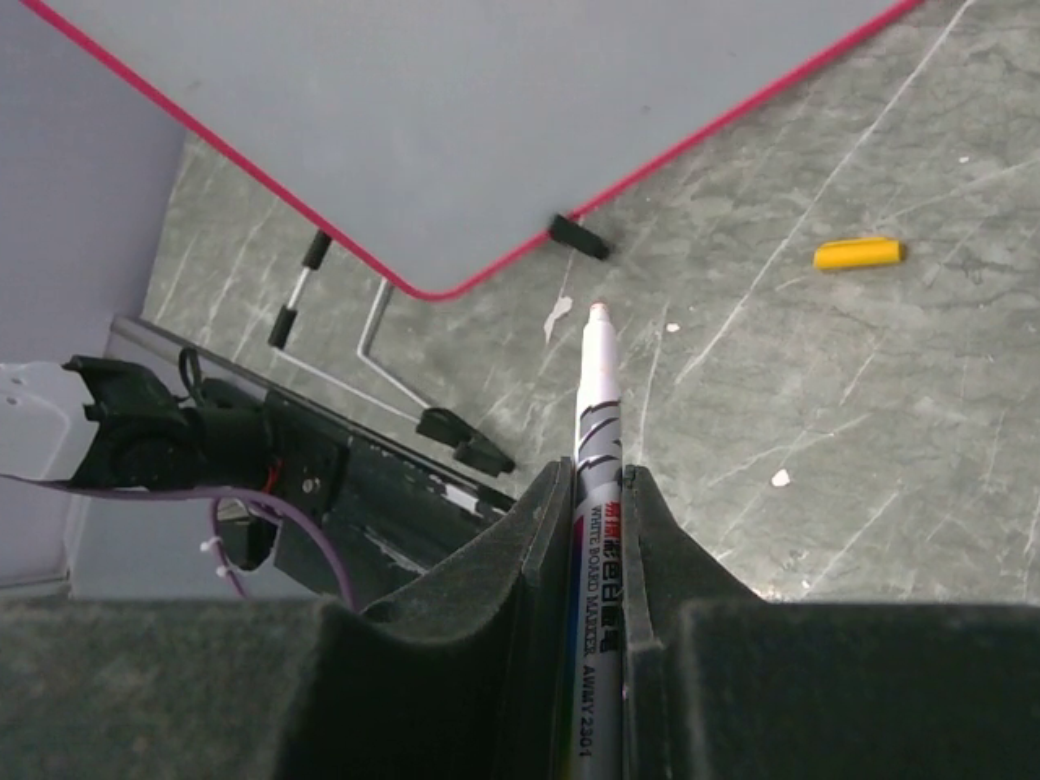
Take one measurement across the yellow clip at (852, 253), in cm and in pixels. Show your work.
True size ≈ 4.2 cm
Endpoints: (815, 257), (901, 248)
Apparent size = sqrt((901 - 815)^2 + (257 - 248)^2) = 86 px
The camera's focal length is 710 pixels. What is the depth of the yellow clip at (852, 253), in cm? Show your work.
Distance from the camera = focal length * true size / apparent size = 710 * 4.2 / 86 = 34.7 cm
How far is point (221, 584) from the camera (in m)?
0.598
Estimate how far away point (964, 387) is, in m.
0.333
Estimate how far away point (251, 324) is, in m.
0.618
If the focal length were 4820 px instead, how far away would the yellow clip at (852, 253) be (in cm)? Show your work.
Distance from the camera = focal length * true size / apparent size = 4820 * 4.2 / 86 = 235.4 cm
